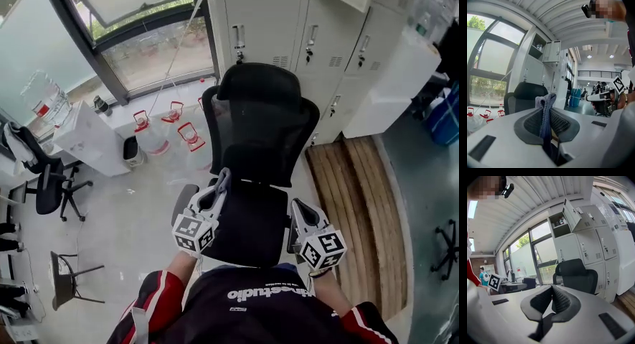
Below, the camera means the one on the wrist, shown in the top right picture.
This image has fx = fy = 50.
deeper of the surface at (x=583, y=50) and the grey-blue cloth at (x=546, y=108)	surface at (x=583, y=50)
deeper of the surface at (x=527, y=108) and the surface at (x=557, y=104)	surface at (x=557, y=104)
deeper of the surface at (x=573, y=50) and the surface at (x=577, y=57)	surface at (x=577, y=57)
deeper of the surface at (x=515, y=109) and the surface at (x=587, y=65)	surface at (x=587, y=65)
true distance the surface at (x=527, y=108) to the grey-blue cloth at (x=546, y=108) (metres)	0.49
